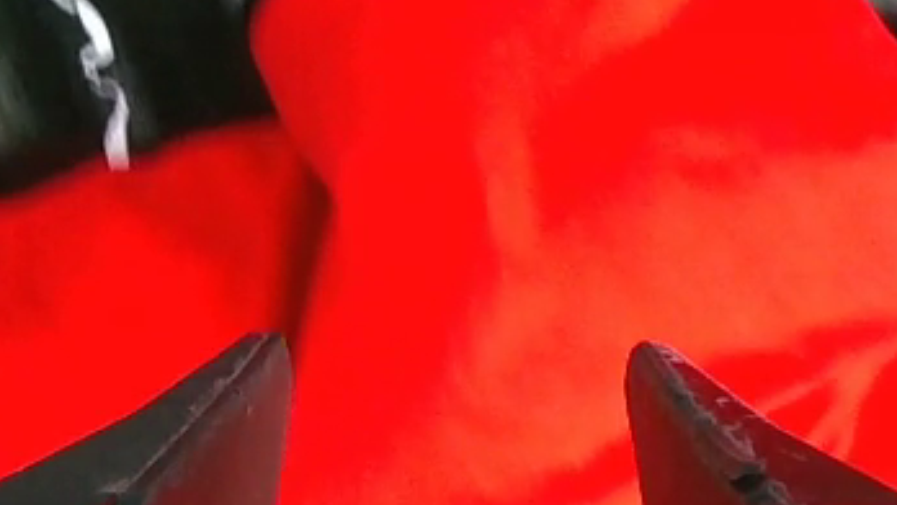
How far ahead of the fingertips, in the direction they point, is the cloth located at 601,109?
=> 60 millimeters.
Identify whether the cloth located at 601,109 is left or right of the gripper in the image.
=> Right.
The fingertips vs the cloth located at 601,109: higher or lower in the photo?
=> Lower.
